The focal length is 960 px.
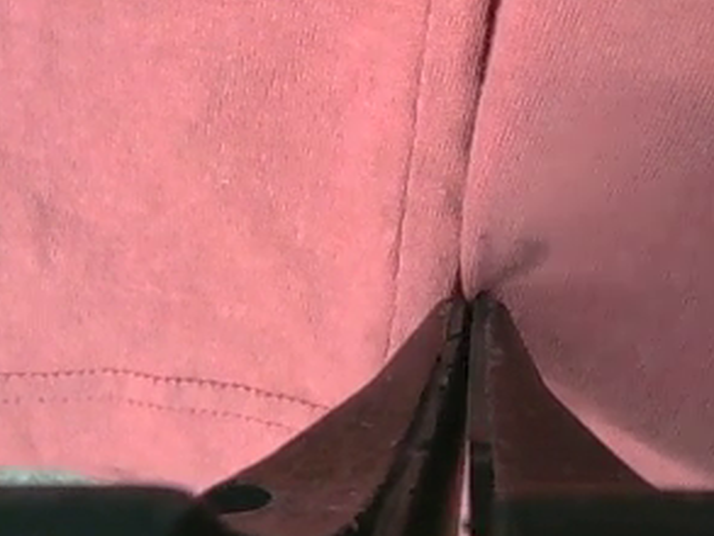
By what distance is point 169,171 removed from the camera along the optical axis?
157 millimetres

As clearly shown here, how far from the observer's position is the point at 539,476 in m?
0.082

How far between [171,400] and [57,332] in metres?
0.023

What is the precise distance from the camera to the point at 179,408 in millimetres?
183

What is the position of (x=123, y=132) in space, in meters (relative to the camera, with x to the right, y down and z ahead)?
(-0.036, -0.021, 0.155)

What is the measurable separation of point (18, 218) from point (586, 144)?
9.6cm

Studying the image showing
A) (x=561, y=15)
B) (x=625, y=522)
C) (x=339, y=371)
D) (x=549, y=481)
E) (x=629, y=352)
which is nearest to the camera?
(x=625, y=522)

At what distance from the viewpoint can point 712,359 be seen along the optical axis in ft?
0.479

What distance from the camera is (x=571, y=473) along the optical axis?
0.269ft

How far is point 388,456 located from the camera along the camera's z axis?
89mm

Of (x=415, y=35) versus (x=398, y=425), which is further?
(x=415, y=35)

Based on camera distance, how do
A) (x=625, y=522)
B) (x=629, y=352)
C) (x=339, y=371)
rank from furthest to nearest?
(x=339, y=371), (x=629, y=352), (x=625, y=522)

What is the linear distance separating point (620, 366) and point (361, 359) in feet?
0.146

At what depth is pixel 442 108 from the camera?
0.454 ft

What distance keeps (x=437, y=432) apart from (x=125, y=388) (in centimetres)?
10.1

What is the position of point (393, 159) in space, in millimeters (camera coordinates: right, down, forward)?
(6, -16, 145)

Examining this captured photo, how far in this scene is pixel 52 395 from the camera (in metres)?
0.189

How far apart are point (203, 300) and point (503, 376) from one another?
0.245 ft

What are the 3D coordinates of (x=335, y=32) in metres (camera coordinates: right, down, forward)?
(-0.003, -0.034, 0.138)

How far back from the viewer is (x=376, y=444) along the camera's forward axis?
92 mm

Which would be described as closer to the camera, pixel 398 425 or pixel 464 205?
pixel 398 425

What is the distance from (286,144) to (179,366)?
5.1 centimetres
